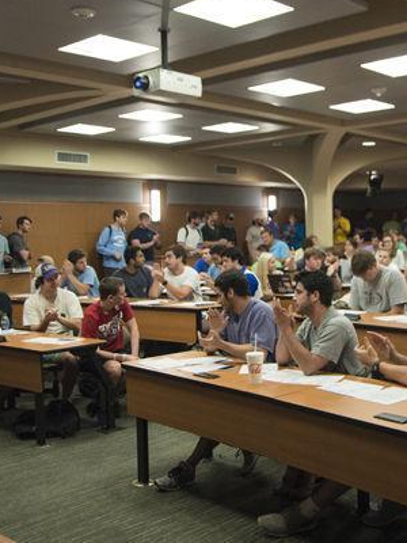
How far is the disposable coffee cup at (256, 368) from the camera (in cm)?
344.9
